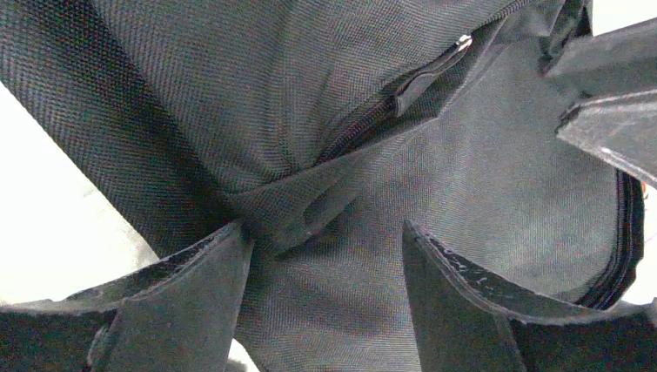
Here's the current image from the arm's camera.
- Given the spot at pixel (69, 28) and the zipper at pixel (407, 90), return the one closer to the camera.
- The spot at pixel (69, 28).
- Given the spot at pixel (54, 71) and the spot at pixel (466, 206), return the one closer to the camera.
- The spot at pixel (54, 71).
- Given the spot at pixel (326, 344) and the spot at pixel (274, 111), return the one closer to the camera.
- The spot at pixel (274, 111).
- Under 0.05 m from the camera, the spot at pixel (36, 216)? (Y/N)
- N.
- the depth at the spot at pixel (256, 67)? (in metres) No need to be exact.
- 0.12 m.
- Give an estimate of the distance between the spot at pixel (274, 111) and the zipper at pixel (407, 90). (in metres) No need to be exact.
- 0.06 m.
